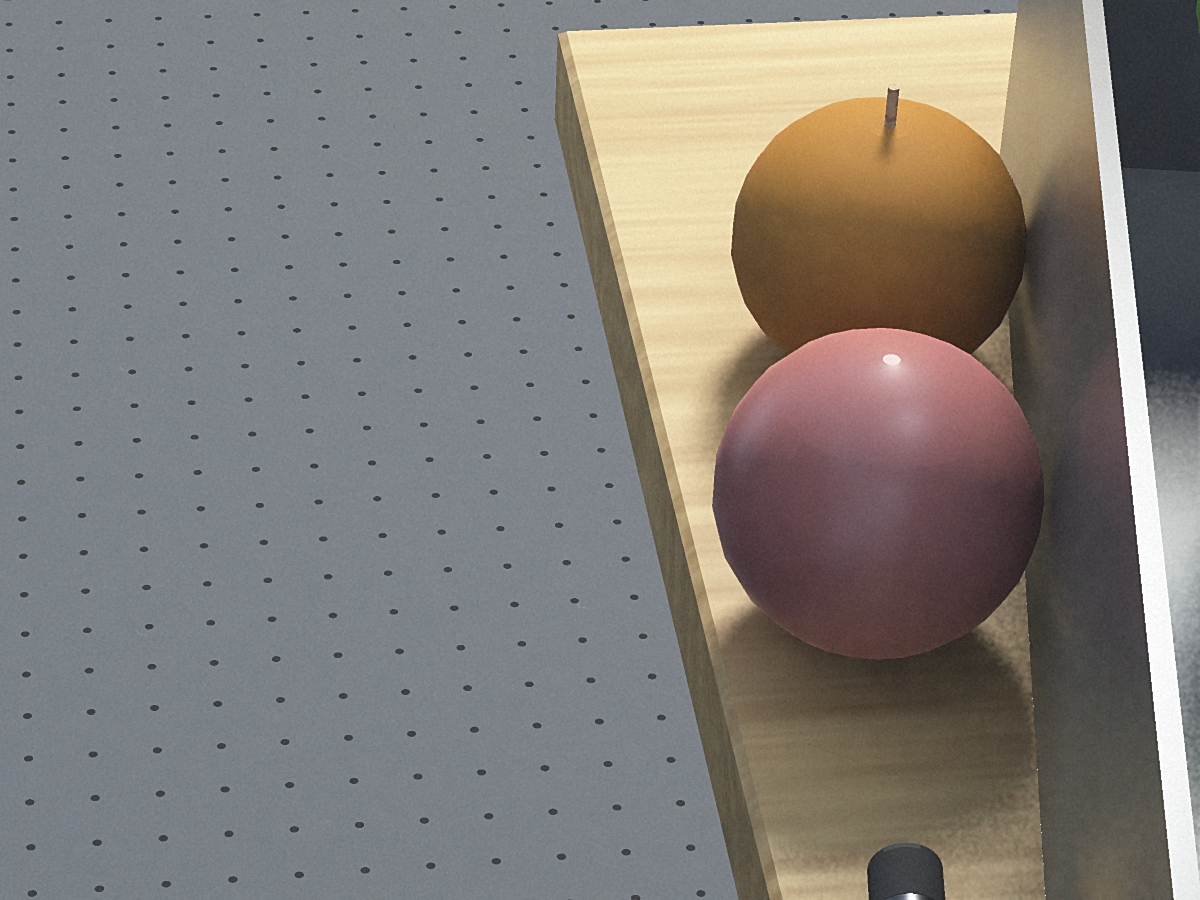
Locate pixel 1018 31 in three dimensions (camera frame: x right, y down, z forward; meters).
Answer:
(0.099, -0.099, 0.884)

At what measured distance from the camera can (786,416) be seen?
0.73m

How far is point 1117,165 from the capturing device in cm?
69.7

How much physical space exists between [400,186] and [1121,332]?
150.9cm

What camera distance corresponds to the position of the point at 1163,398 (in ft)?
2.75

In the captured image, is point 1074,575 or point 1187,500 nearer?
point 1074,575

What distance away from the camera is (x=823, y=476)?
72.6 centimetres

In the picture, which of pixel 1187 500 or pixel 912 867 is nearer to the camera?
pixel 912 867

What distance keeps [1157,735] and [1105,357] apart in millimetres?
114

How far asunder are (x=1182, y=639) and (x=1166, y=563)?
0.97 inches

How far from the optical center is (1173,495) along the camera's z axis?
31.86 inches

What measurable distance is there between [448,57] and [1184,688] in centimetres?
153.8

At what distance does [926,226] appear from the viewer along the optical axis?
803mm

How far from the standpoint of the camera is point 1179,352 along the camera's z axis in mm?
851

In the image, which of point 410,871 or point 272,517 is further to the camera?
point 272,517

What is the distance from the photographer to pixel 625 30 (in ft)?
3.15

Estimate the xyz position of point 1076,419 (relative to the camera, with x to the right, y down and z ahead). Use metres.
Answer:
(0.090, -0.006, 0.710)
